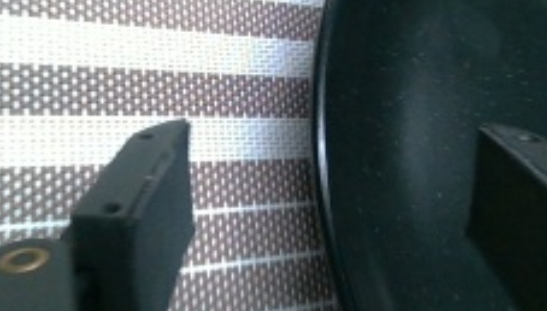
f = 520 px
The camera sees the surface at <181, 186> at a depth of 92 mm.
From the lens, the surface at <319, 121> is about 116 mm away.
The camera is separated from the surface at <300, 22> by 149 mm.
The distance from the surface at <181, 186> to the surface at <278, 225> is 46 mm.
